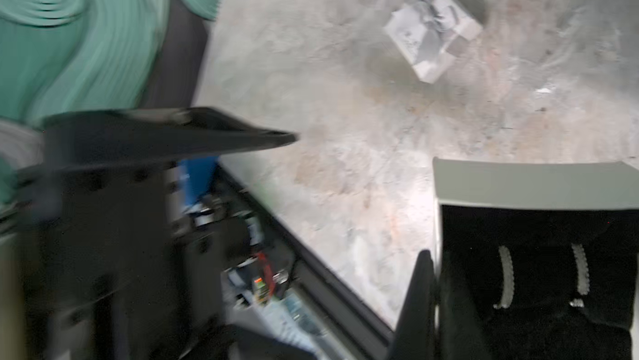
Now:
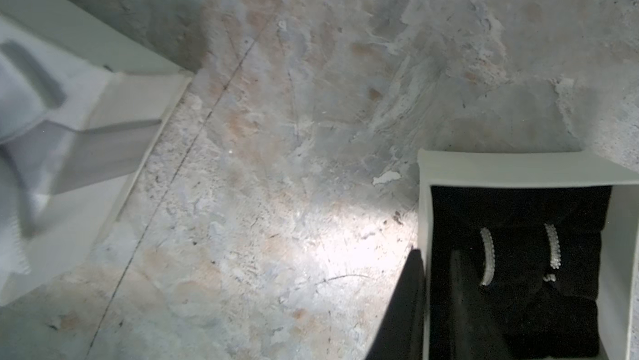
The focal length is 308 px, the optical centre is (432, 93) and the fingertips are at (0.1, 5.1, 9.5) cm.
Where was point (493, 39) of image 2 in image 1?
[614, 39]
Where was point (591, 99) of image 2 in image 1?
out of view
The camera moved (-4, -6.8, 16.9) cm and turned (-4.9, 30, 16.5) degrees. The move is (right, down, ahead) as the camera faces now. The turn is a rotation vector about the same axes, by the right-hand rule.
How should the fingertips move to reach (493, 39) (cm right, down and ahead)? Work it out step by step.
In image 1: (614, 39)
Lens distortion: small
Corrected for the turn = (614, 39) rotated by (4.9, -30, -16.5) degrees = (416, -3)
Parallax in x = 416 - 493 = -77 px
Pixels from centre = 416 - 432 = -16 px
Depth = (focal length * move right - pixels from centre * move ahead) / parallax = (308 * (-4) - (-16) * 16.9) / (-77) = (-1232 - (-270.4)) / (-77) = -961.6 / (-77) = 12.5 cm
Right of the camera ≈ 2.5 cm
Down from the camera ≈ -2.0 cm
From the fingertips = (right, down, depth) - fingertips = (2.5, -2.0, 12.5) - (0.1, 5.1, 9.5) = (2.4, -7.1, 3.0) cm
Is that point where the fingertips would close? no
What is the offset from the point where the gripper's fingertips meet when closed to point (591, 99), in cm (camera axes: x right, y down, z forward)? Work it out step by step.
In image 1: out of view, so can't triangulate
Depth by eye ≈ 13.0 cm
Right of the camera = (x - centre x) * depth / focal length = (591 - 432) * 13.0 / 308 = 6.7 cm
Down from the camera = (y - centre y) * depth / focal length = (99 - 93) * 13.0 / 308 = 0.3 cm
From the fingertips = (right, down, depth) - fingertips = (6.7, 0.3, 13.0) - (0.1, 5.1, 9.5) = (6.6, -4.8, 3.5) cm
Is that point where the fingertips would close? no
